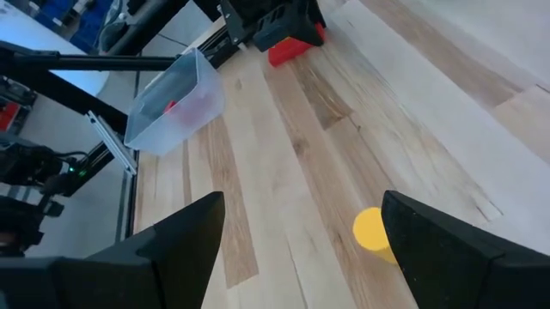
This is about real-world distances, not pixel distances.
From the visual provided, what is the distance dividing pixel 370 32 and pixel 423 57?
0.090 metres

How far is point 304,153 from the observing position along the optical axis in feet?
1.099

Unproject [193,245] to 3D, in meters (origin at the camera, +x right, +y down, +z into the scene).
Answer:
(-0.024, 0.025, 0.078)

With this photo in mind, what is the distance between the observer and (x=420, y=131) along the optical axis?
0.869 ft

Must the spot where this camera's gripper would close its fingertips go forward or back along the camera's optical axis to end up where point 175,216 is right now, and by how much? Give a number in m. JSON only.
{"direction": "back", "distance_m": 0.028}

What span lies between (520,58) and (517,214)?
140 millimetres

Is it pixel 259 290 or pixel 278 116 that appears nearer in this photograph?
pixel 259 290

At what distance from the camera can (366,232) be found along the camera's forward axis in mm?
193

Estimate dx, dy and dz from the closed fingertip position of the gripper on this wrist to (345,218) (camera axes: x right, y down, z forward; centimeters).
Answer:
(5.4, 4.2, 16.2)

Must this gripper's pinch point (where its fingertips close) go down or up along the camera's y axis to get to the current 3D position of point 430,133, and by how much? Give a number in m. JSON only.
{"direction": "up", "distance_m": 0.040}

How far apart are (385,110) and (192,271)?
27.2cm

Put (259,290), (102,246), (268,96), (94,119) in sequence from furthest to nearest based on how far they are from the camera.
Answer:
(102,246), (94,119), (268,96), (259,290)

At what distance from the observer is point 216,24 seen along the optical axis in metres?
0.662

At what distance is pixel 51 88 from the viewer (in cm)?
49.3

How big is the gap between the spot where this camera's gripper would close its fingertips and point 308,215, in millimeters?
192

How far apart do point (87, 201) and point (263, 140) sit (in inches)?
117.88

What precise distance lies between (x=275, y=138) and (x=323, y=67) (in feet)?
0.387

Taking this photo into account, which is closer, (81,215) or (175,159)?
(175,159)

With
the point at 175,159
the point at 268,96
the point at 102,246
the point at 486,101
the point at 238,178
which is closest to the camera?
the point at 486,101

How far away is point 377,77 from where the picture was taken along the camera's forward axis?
0.322 m

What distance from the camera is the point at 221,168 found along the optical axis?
1.350 feet

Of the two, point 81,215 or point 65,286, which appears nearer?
point 65,286

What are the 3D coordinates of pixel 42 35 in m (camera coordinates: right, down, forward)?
(-2.696, -1.380, 3.167)

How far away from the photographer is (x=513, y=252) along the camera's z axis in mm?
60

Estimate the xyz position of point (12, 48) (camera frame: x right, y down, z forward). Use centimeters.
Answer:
(-42.5, -17.2, 44.3)

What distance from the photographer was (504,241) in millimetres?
66

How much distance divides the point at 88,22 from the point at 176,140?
4605 millimetres
